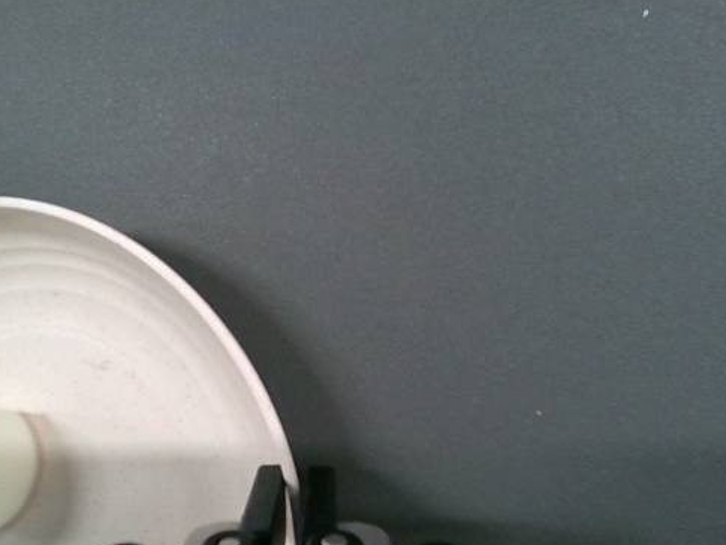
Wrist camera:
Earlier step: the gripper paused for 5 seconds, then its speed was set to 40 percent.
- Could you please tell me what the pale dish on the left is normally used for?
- Holding or serving food
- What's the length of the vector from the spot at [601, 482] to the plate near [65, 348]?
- About 6.5 inches, straight-line.
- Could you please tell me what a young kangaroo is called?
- A joey
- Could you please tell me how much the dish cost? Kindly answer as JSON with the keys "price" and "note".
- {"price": null, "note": "The price can't be told from the photo."}
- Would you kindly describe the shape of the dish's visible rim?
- The visible part of the rim is a smooth curve, like part of a circle.
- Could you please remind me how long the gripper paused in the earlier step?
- The gripper paused for 5 seconds.
